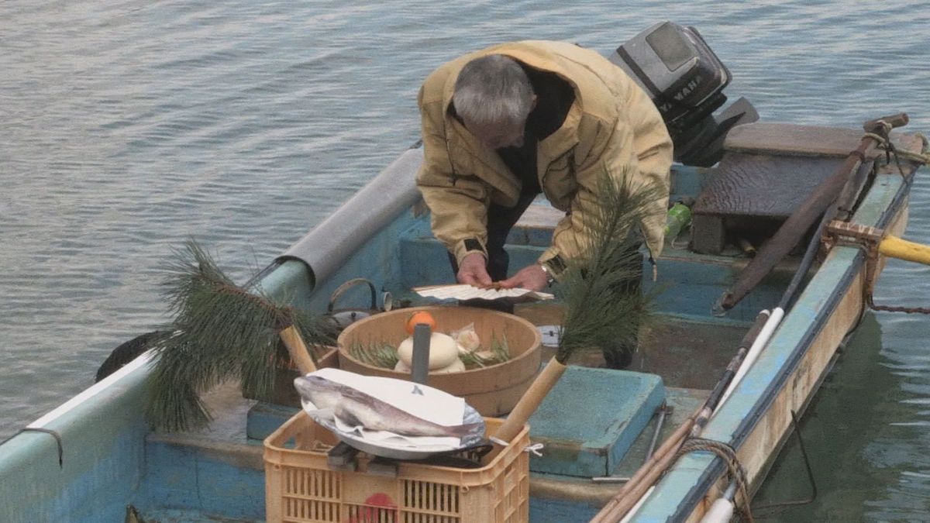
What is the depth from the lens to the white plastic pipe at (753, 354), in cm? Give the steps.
Opposite edges: (781, 308), (715, 414)
Real size parallel to the image plane ≈ 35.2 cm
Apparent size = sqrt((781 - 715)^2 + (414 - 308)^2) = 125 px
Focal length ≈ 1470 px
Depth = focal length * real size / apparent size = 1470 * 35.2 / 125 = 414.0 cm
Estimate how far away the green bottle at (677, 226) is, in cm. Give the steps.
Opposite edges: (690, 208), (665, 240)
Real size parallel to the image plane ≈ 15.9 cm
Apparent size = sqrt((690 - 665)^2 + (240 - 208)^2) = 41 px
Depth = focal length * real size / apparent size = 1470 * 15.9 / 41 = 570.1 cm
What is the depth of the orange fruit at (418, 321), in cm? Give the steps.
Opposite edges: (406, 323), (435, 322)
Real size parallel to the image plane ≈ 7.6 cm
Apparent size = sqrt((435 - 406)^2 + (323 - 322)^2) = 29 px
Depth = focal length * real size / apparent size = 1470 * 7.6 / 29 = 385.2 cm
